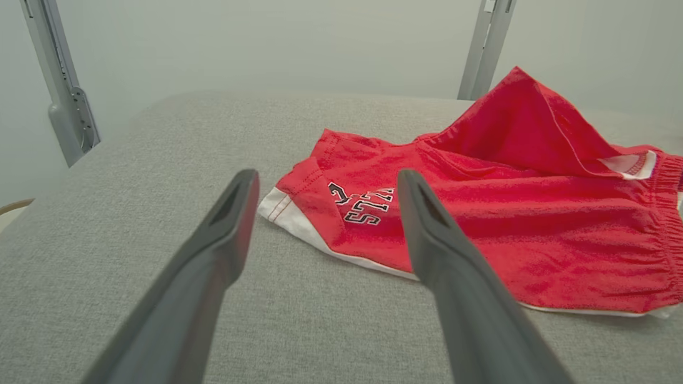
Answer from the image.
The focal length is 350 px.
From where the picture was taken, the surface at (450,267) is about 8.0 cm away.
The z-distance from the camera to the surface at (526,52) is 81.8 cm.
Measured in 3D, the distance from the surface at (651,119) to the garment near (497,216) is 46.7 cm.
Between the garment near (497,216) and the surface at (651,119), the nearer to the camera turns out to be the garment near (497,216).
